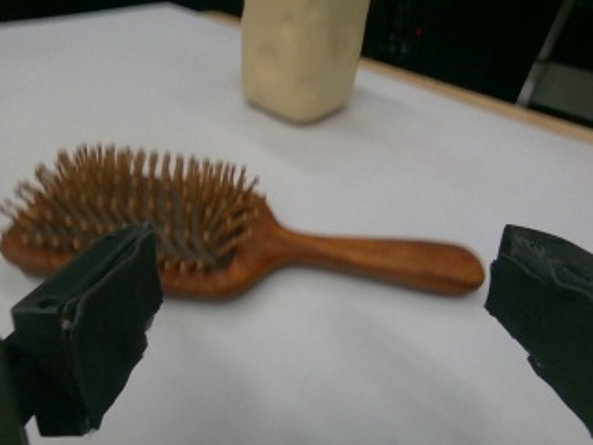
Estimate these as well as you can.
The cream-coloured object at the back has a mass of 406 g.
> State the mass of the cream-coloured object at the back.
406 g
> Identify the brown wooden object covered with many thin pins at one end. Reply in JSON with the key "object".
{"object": "hairbrush"}
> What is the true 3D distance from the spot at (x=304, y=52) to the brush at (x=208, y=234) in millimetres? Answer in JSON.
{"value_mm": 184}
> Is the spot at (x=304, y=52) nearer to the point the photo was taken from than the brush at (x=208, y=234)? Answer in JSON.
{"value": false}
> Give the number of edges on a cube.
12
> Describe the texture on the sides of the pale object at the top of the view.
rounded dimples
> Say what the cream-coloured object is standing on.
a white tabletop
